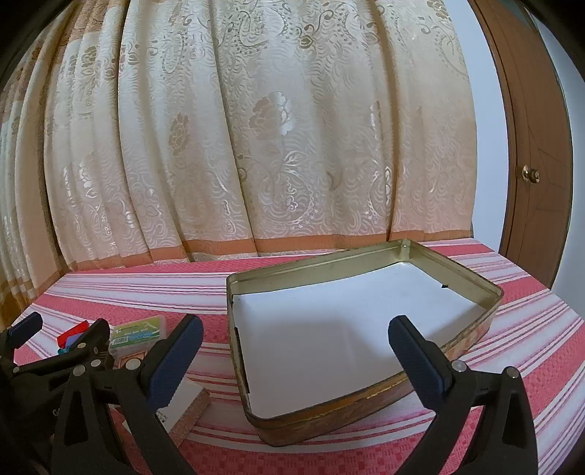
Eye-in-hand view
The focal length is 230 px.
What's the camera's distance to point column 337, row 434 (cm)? about 12.6 centimeters
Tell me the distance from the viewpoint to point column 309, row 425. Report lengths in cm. about 11.0 centimeters
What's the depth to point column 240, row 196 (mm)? about 396 millimeters
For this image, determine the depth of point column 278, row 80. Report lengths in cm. about 30.1 centimeters
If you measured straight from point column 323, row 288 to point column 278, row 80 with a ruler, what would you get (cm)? about 35.1 centimeters
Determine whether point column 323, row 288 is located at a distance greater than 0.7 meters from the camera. no
